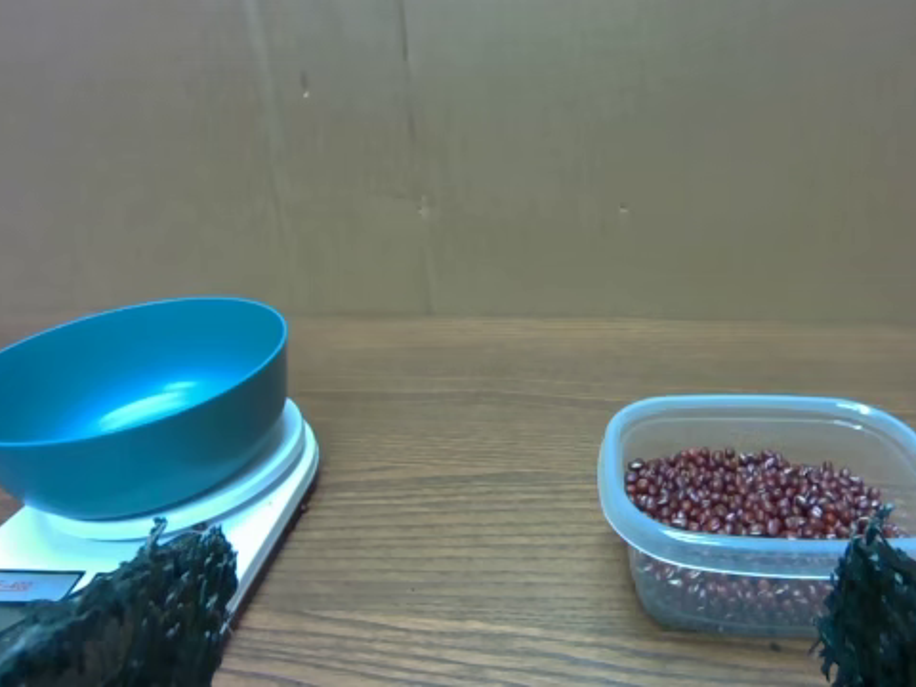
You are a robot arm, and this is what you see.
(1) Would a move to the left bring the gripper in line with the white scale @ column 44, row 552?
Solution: yes
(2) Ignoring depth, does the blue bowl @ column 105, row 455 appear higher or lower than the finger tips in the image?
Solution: higher
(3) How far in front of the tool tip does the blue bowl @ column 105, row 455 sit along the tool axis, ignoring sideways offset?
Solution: 16.2 centimetres
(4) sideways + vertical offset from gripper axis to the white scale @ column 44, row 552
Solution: 25.9 centimetres to the left, 16.2 centimetres down
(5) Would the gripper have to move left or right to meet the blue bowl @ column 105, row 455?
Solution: left
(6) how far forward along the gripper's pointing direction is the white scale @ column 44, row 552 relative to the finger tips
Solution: 17.2 centimetres
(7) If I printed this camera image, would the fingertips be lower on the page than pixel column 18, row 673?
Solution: no
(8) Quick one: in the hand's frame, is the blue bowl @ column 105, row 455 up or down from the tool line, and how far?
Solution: 9.4 centimetres down
